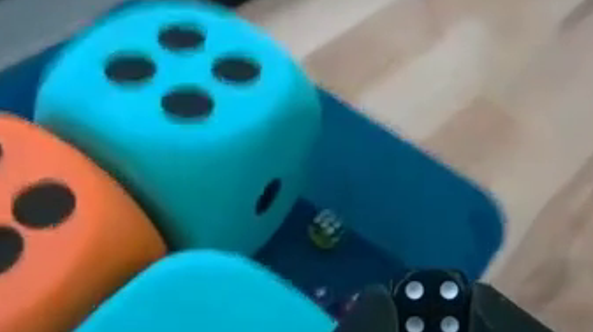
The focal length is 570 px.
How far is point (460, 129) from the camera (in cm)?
32.9
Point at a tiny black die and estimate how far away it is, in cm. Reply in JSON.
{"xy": [430, 308], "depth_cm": 10.1}
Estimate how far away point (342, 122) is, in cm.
23.7
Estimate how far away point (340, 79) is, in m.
0.33
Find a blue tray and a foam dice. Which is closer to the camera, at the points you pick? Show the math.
Blue tray: at (421, 211), depth ≈ 24.4 cm
Foam dice: at (185, 104), depth ≈ 19.0 cm
Comparison: 19.0 < 24.4
Answer: foam dice
